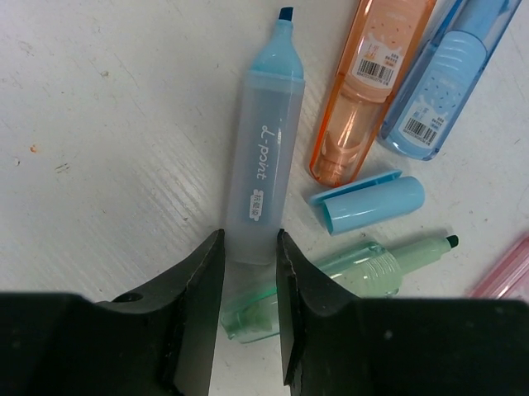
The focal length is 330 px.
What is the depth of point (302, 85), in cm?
12.6
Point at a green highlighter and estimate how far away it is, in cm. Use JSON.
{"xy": [369, 270], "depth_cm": 14.4}
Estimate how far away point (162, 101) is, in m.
0.14
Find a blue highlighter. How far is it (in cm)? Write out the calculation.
Location: (438, 87)
Endpoints: (420, 55), (474, 85)
Span in pixels = √((474 - 420)² + (85 - 55)²) = 62 px
True span ≈ 2.4 cm
Depth = focal length · true span / span in pixels = 330 · 2.4 / 62 = 12.8 cm
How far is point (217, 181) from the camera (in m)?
0.14
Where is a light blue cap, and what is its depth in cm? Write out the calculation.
Location: (378, 198)
Endpoints: (324, 215), (422, 185)
Span in pixels = √((422 - 324)² + (215 - 185)²) = 102 px
True span ≈ 4.1 cm
Depth = focal length · true span / span in pixels = 330 · 4.1 / 102 = 13.3 cm
